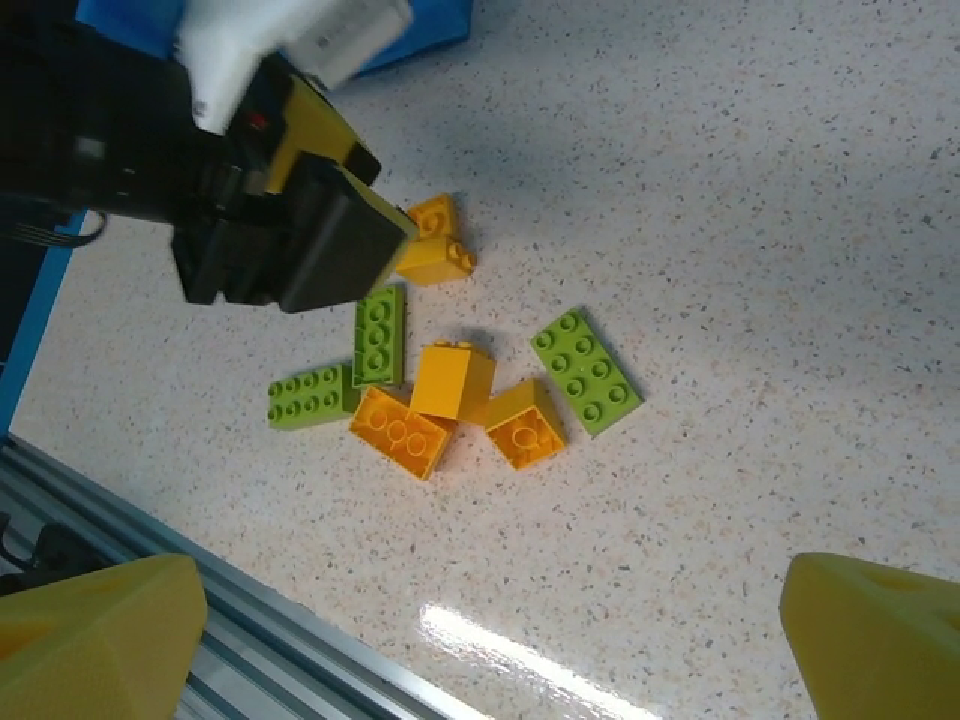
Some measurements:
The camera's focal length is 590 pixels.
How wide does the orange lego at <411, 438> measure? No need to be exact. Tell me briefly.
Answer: roughly 31 mm
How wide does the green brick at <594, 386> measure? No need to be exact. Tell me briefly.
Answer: roughly 32 mm
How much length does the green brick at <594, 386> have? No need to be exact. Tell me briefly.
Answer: I'd guess 65 mm.
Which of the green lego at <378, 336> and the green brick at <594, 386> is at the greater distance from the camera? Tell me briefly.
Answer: It's the green lego.
